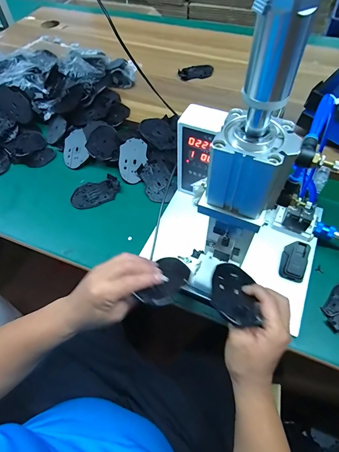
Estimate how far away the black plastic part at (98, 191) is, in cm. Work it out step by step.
Endpoints: (70, 203), (119, 183)
Actual size ≈ 12.3 cm
Size in pixels = √((119 - 70)² + (203 - 183)²) = 53 px
Focal length ≈ 280 px
Depth = focal length · actual size / size in pixels = 280 · 12.3 / 53 = 65.0 cm
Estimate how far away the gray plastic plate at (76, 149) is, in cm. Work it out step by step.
Endpoints: (71, 131), (78, 167)
Actual size ≈ 9.4 cm
Size in pixels = √((78 - 71)² + (167 - 131)²) = 37 px
Depth = focal length · actual size / size in pixels = 280 · 9.4 / 37 = 71.1 cm
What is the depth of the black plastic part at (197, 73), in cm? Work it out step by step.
Endpoints: (177, 74), (213, 69)
Actual size ≈ 11.7 cm
Size in pixels = √((213 - 177)² + (74 - 69)²) = 36 px
Depth = focal length · actual size / size in pixels = 280 · 11.7 / 36 = 91.0 cm
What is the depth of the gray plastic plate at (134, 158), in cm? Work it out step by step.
Endpoints: (135, 138), (131, 184)
Actual size ≈ 11.2 cm
Size in pixels = √((135 - 131)² + (184 - 138)²) = 46 px
Depth = focal length · actual size / size in pixels = 280 · 11.2 / 46 = 68.2 cm
